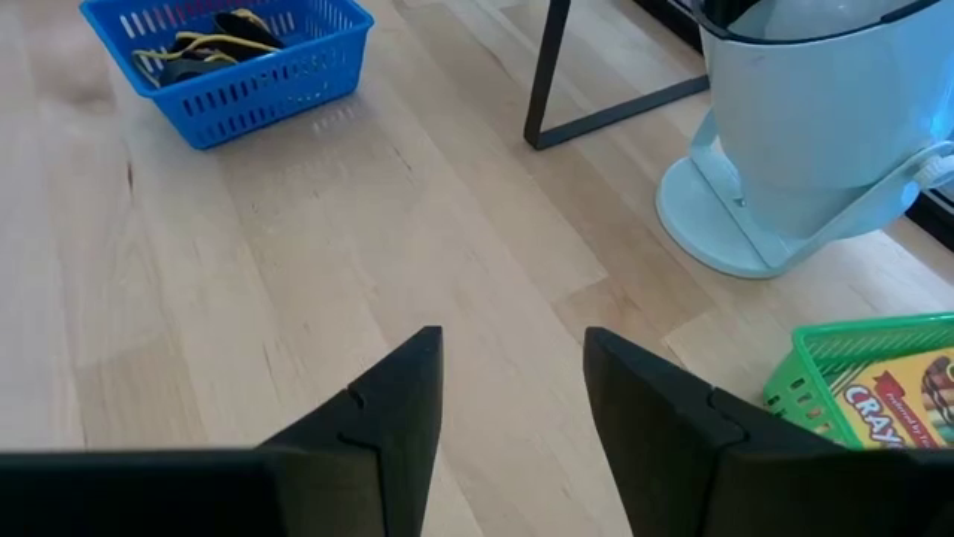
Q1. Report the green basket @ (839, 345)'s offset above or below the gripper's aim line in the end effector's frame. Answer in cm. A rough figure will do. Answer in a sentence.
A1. In the end effector's frame, the vertical correction needed to align with the green basket @ (839, 345) is 6 centimeters down.

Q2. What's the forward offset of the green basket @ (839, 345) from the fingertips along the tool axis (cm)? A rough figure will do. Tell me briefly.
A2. Approx. 11 centimeters.

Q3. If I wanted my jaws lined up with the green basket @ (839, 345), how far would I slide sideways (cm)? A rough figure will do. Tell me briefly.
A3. For the green basket @ (839, 345): 17 centimeters to the right.

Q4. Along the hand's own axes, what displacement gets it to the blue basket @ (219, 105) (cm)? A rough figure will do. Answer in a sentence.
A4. The TCP reaches the blue basket @ (219, 105) after a tool-frame translation of 17 centimeters to the left, 4 centimeters up and 22 centimeters forward.

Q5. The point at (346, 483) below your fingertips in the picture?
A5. Yes.

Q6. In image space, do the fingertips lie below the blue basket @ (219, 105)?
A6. Yes.

